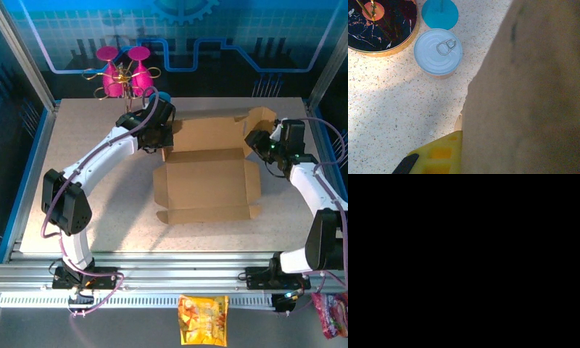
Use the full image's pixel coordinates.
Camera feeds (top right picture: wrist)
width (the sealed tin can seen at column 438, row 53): 75 millimeters
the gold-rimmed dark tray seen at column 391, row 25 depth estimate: 251 millimeters
